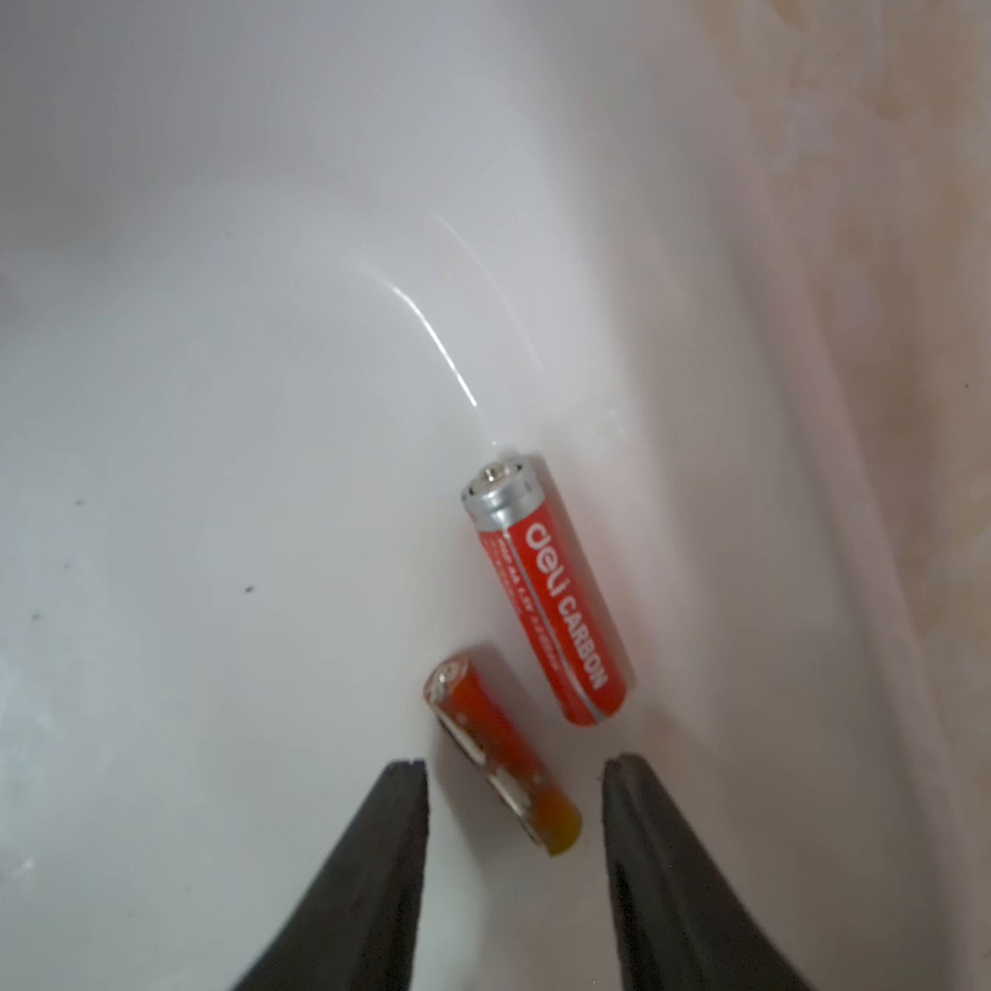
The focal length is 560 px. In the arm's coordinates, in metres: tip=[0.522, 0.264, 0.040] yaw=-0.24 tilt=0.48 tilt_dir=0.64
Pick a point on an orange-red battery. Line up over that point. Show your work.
Orange-red battery: at (484, 728)
Where the gripper would land: (493, 768)
Offset right in the picture ≈ -0.002 m
Offset up in the picture ≈ 0.007 m
Picture right, in the arm's axes = (cos(yaw), sin(yaw)) = (cos(-0.24), sin(-0.24)) = (0.971, -0.238)
Picture up, in the arm's axes = (-sin(yaw), cos(yaw)) = (0.238, 0.971)
Move = offset right * picture right + offset up * picture up = -0.002 * (0.971, -0.238) + 0.007 * (0.238, 0.971) = (0.000, 0.007) m
Goal = tip + move = (0.522, 0.264) + (0.000, 0.007) = (0.522, 0.271) m
Length of the move = sqrt(0.000^2 + 0.007^2) = 0.007 m
Already lined up (within 0.02 m)? 0.007 < 0.02, so yes
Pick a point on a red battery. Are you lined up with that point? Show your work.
Red battery: at (548, 599)
Where the gripper would land: (493, 768)
Offset right in the picture ≈ 0.009 m
Offset up in the picture ≈ 0.032 m
Picture right, in the arm's axes = (cos(yaw), sin(yaw)) = (cos(-0.24), sin(-0.24)) = (0.971, -0.238)
Picture up, in the arm's axes = (-sin(yaw), cos(yaw)) = (0.238, 0.971)
Move = offset right * picture right + offset up * picture up = 0.009 * (0.971, -0.238) + 0.032 * (0.238, 0.971) = (0.016, 0.029) m
Goal = tip + move = (0.522, 0.264) + (0.016, 0.029) = (0.538, 0.293) m
Length of the move = sqrt(0.016^2 + 0.029^2) = 0.033 m
Lined up (within 0.02 m)? 0.033 >= 0.02, so no
